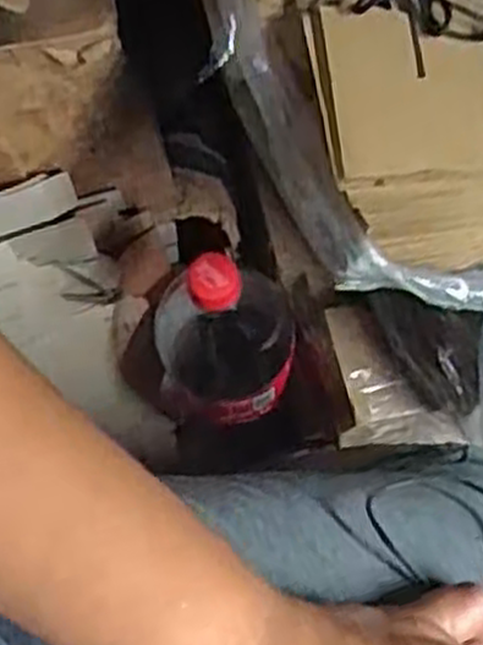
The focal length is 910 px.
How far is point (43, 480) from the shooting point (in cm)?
23.7

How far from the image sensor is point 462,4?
39.1 centimetres

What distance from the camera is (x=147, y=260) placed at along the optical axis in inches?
25.03

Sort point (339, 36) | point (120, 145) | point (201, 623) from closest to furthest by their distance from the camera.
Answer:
1. point (201, 623)
2. point (339, 36)
3. point (120, 145)

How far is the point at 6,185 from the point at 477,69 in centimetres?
30.6

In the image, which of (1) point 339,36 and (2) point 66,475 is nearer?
(2) point 66,475

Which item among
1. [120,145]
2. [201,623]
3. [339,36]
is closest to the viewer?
[201,623]

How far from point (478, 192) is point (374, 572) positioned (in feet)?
0.532

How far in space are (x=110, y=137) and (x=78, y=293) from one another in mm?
104

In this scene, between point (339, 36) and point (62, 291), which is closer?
point (339, 36)

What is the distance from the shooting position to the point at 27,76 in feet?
1.656

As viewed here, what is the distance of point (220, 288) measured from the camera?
521mm

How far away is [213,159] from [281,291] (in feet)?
0.361

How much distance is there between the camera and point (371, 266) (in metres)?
0.380

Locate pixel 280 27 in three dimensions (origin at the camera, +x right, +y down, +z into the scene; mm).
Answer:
(17, -126, 409)

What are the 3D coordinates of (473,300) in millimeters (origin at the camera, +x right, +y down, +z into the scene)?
(98, -9, 384)

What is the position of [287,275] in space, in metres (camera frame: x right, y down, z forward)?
(0.032, -0.031, 0.634)

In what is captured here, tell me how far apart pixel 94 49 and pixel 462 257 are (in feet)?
0.761

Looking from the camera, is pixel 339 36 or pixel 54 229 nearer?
pixel 339 36

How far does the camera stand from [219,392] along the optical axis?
61.2 cm

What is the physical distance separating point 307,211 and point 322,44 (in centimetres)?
6.9

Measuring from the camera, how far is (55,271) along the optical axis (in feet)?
1.942

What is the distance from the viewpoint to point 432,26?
0.388m
